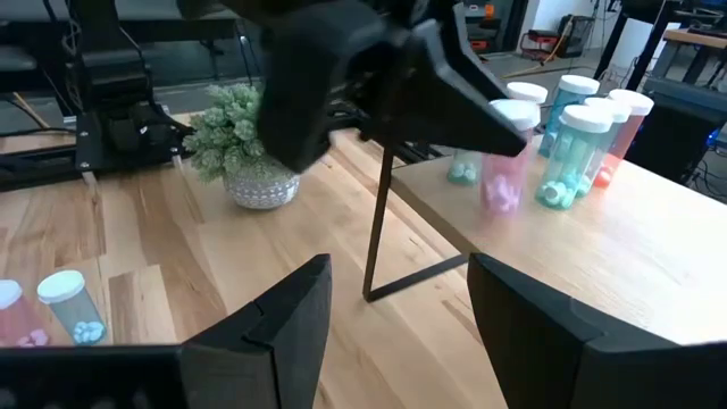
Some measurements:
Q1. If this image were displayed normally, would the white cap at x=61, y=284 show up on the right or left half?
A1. Left.

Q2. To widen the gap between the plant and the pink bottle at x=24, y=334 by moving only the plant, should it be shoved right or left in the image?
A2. Right.

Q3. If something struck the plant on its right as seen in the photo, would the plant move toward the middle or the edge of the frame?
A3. The edge.

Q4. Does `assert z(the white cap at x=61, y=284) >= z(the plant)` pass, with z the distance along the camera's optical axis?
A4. No.

